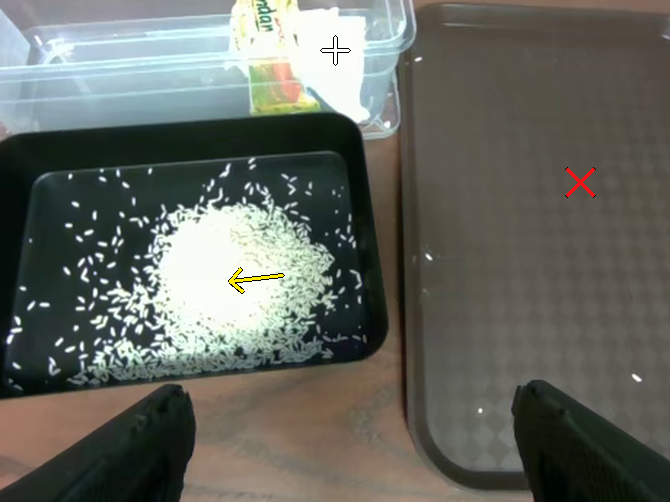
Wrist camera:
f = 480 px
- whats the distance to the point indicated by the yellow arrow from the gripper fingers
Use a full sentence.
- The straight-line distance between the gripper tips and the point indicated by the yellow arrow is 26cm.
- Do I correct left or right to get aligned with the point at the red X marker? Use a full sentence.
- With the gripper as reference, the point at the red X marker sits to the right.
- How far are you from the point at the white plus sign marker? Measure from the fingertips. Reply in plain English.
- Distance from the fingertips to the point at the white plus sign marker: 26cm.
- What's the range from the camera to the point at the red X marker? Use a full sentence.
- The point at the red X marker lies at roughly 38cm from the camera.
